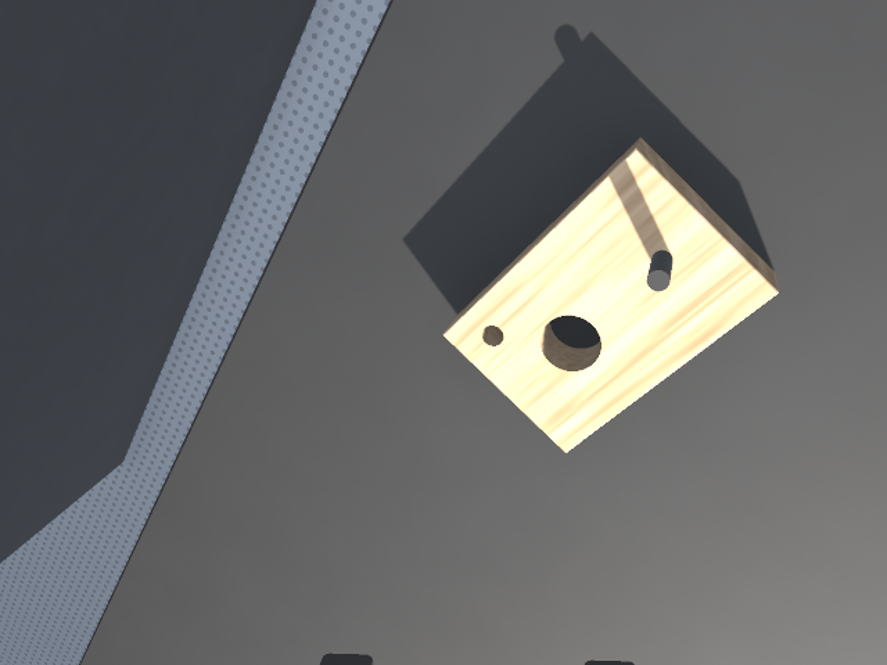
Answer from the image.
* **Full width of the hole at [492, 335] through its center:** 11 millimetres
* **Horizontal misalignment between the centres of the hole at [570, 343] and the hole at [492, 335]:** 37 millimetres
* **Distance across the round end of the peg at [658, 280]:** 9 millimetres
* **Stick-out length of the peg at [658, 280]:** 26 millimetres
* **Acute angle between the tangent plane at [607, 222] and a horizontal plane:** 0 degrees
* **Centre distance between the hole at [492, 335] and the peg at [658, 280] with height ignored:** 86 millimetres
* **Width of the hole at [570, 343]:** 29 millimetres
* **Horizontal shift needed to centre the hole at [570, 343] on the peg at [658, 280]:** 58 millimetres
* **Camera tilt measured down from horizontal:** 60 degrees
